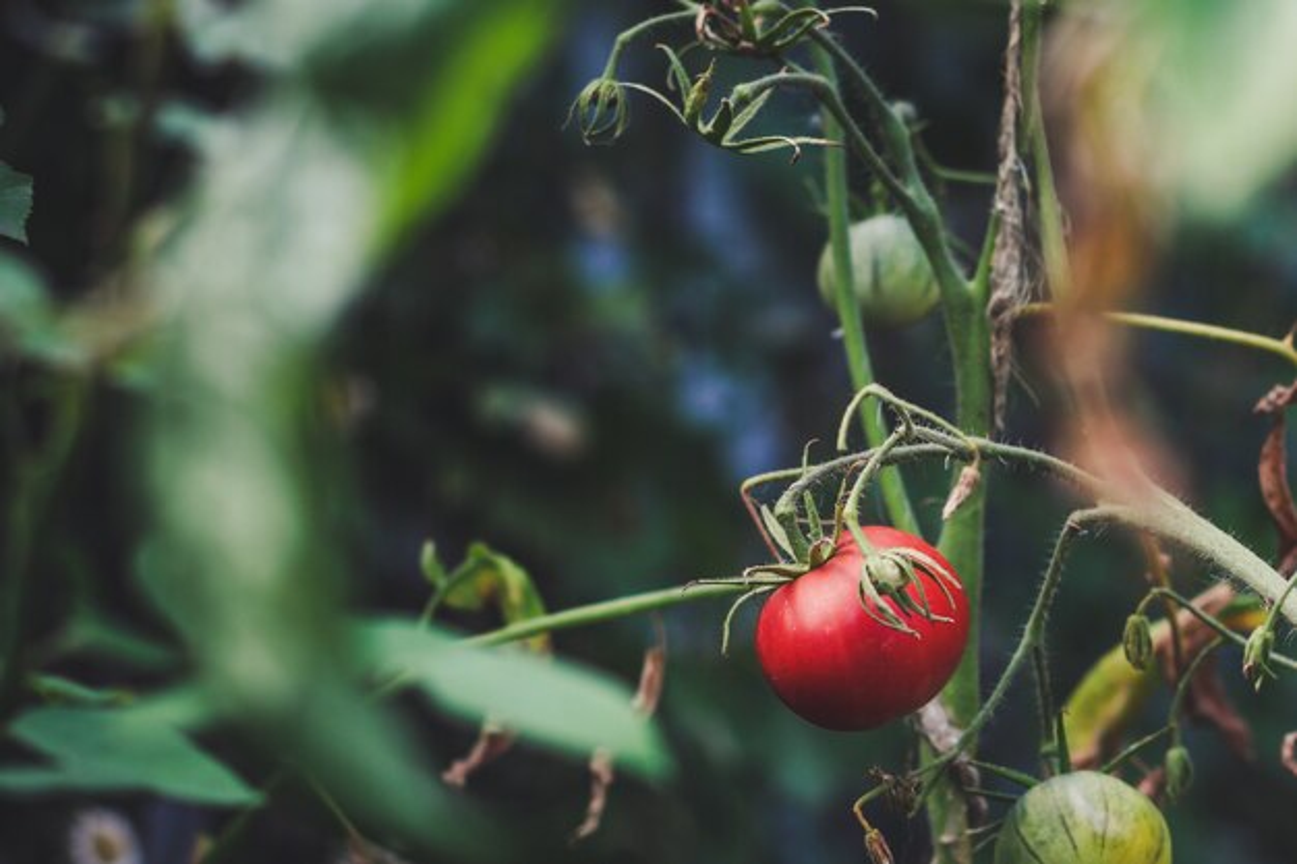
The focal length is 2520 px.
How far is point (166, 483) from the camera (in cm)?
44.2
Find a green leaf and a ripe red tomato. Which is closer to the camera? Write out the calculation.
Green leaf: at (521, 695), depth ~ 57.8 cm
Ripe red tomato: at (858, 645), depth ~ 78.3 cm
Depths: 57.8 < 78.3
Closer to the camera: green leaf
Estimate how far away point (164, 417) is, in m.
0.445
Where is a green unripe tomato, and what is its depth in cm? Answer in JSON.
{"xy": [885, 272], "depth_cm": 94.5}
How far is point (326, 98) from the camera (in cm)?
44.9
